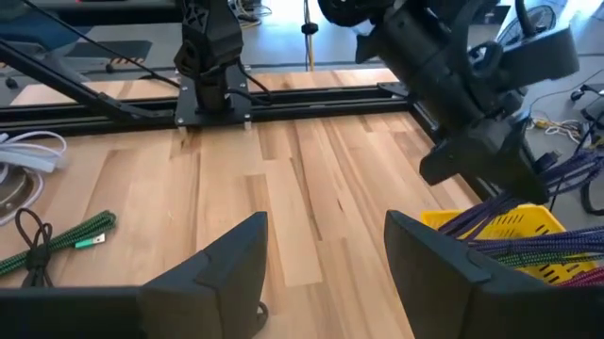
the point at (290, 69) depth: 260.9 centimeters.
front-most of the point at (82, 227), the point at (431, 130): The point at (82, 227).
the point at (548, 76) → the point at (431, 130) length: 30.6 centimeters.
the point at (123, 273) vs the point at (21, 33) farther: The point at (21, 33).
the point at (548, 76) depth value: 22.4 centimeters.
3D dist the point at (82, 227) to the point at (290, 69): 245.3 centimeters.
